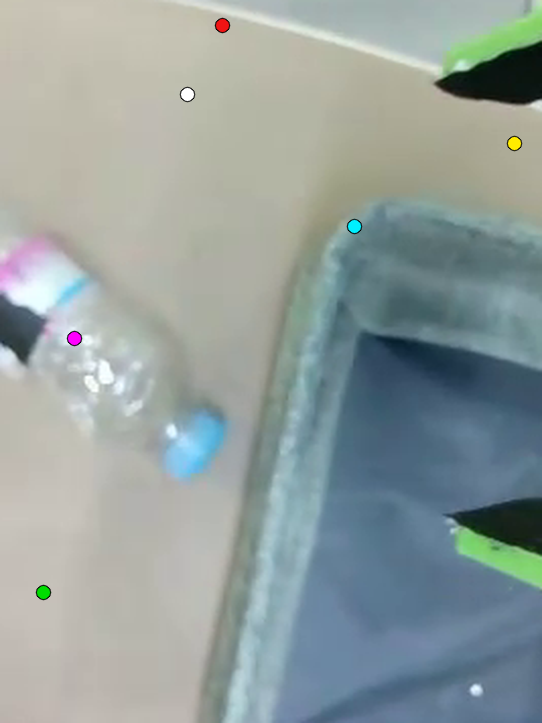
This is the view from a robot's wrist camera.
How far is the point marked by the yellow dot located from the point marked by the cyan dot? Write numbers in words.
Fifteen centimetres.
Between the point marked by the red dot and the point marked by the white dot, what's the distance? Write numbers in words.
Four centimetres.
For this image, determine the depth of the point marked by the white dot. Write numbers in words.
Thirty-six centimetres.
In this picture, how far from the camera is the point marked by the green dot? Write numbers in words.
Thirty-four centimetres.
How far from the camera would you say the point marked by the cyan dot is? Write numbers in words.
Twenty-seven centimetres.
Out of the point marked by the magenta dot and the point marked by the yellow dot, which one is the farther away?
The point marked by the yellow dot.
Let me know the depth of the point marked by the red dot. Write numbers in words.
Thirty-six centimetres.
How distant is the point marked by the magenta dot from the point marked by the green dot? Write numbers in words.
Thirteen centimetres.
